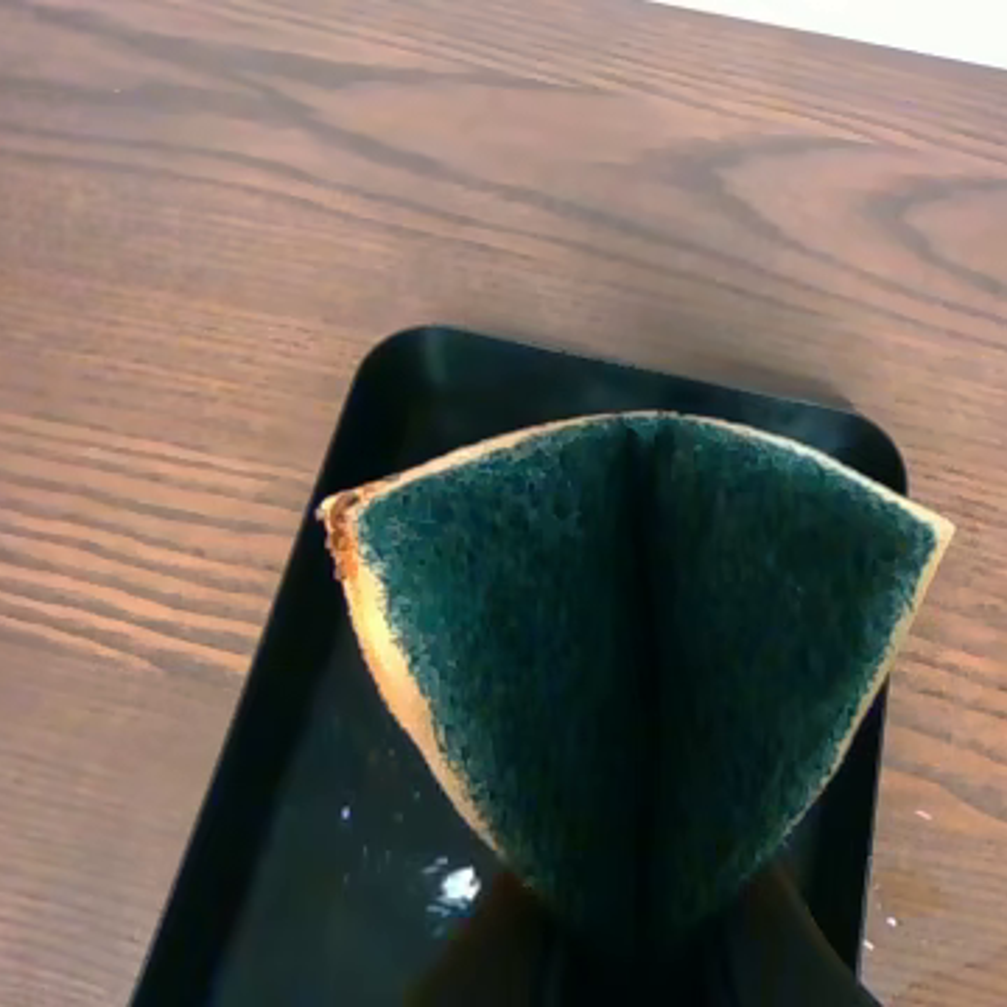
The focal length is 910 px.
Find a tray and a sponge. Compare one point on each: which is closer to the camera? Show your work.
Tray: at (320, 899), depth ~ 27.9 cm
Sponge: at (636, 583), depth ~ 7.7 cm
Comparison: 7.7 < 27.9
Answer: sponge
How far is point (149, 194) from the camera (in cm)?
37.4
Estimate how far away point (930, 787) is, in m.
0.305
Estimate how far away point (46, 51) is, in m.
0.399
